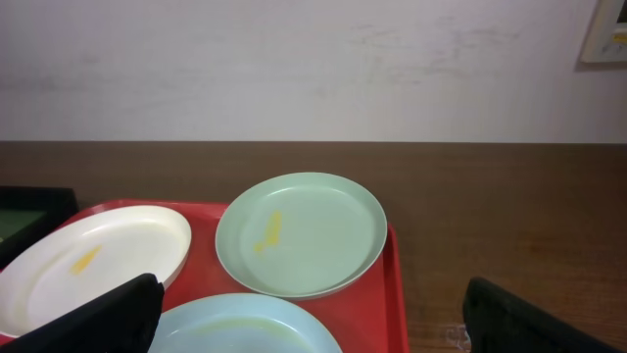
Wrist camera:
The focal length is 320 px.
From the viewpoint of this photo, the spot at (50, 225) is 385 millimetres away.
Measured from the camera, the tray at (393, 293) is 286 millimetres away.
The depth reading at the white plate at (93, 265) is 352 millimetres.
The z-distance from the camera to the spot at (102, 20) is 585 millimetres.
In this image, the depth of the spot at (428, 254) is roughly 344 millimetres.
